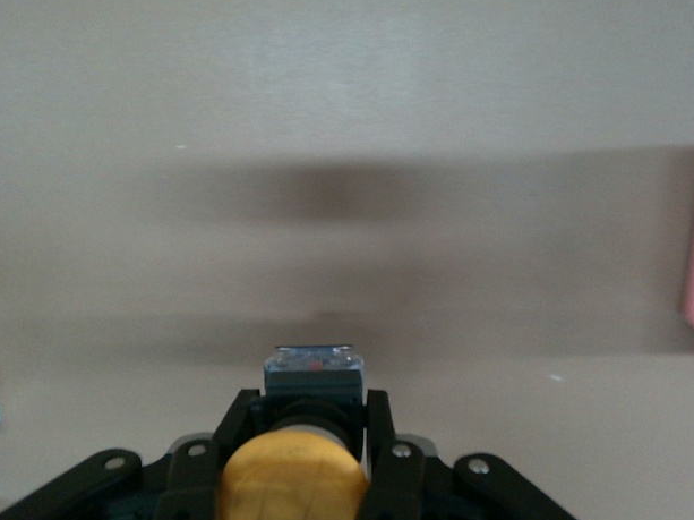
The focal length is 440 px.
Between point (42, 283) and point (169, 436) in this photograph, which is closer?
point (42, 283)

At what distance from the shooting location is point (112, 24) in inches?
7.92

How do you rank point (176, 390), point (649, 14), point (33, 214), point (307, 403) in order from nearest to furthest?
point (307, 403)
point (649, 14)
point (33, 214)
point (176, 390)

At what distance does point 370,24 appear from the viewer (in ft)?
0.66

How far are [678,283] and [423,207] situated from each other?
5.59 inches

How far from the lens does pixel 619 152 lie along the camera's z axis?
214 mm

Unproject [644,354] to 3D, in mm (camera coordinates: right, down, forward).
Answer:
(165, 52, 242)

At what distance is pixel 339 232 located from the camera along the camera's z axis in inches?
8.90

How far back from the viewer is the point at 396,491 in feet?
0.31

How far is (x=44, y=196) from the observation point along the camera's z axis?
223 mm

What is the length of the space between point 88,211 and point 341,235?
0.13 metres

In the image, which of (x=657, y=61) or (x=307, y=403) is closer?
(x=307, y=403)

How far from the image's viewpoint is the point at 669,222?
0.729ft

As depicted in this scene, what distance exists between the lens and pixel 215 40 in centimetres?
20.3

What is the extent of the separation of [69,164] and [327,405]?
18.3 centimetres

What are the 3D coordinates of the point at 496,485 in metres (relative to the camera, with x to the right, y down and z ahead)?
(0.035, 0.052, 0.102)

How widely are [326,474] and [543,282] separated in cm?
17.3

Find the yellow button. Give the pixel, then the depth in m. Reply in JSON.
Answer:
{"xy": [291, 483], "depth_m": 0.103}
